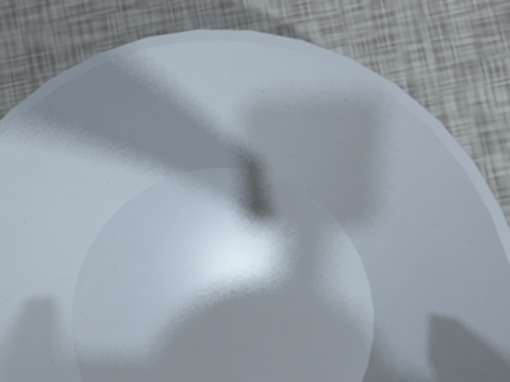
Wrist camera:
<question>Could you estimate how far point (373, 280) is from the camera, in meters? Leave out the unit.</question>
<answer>0.131</answer>
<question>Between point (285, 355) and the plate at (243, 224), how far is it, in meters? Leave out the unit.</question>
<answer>0.041</answer>
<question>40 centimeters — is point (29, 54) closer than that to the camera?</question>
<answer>Yes</answer>
